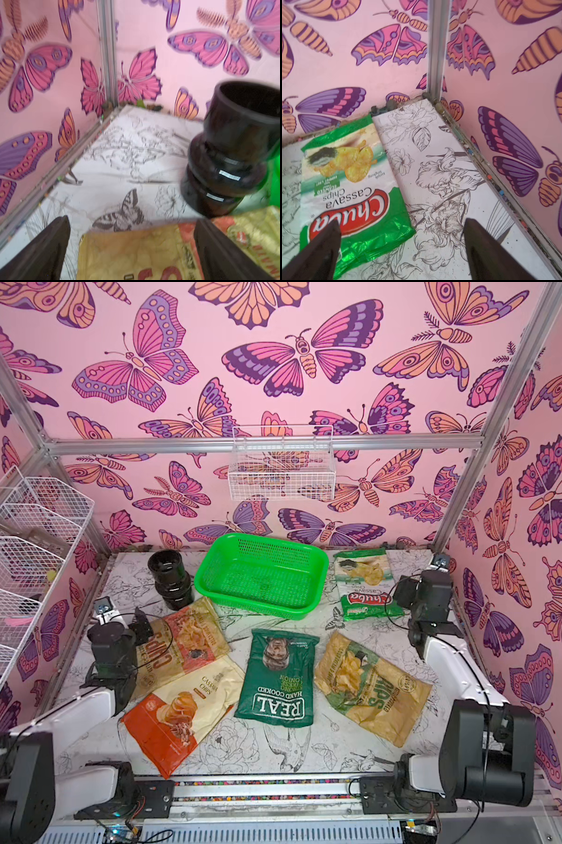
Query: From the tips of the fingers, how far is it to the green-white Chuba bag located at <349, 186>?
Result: 25.5 cm
